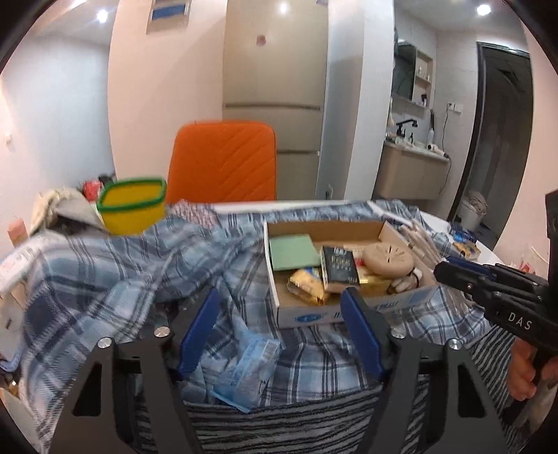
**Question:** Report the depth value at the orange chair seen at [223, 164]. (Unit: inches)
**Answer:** 24.7 inches from the camera.

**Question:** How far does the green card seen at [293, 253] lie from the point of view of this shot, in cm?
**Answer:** 31.9 centimeters from the camera.

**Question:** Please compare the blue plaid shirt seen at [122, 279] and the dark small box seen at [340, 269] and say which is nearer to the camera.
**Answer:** The closer one is the blue plaid shirt.

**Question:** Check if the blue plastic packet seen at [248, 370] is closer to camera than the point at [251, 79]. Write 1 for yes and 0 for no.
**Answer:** 1

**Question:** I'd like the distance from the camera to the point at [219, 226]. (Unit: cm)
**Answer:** About 40.0 centimeters from the camera.

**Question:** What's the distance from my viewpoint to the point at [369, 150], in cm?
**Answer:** 121.0 centimeters or so.

